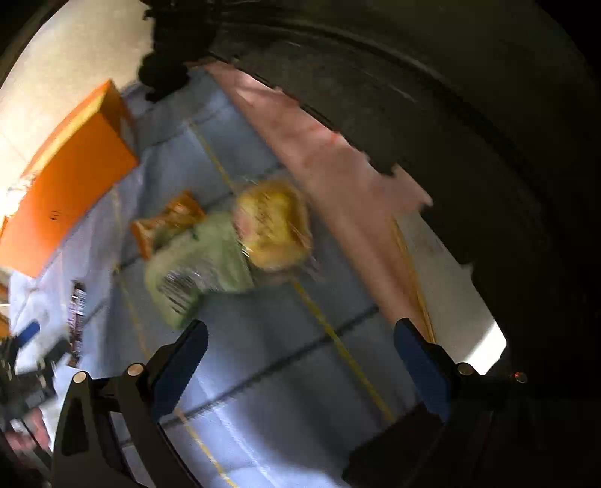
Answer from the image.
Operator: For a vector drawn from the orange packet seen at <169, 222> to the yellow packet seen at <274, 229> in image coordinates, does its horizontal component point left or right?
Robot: right
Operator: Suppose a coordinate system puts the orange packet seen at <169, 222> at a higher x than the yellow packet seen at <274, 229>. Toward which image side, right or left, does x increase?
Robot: left
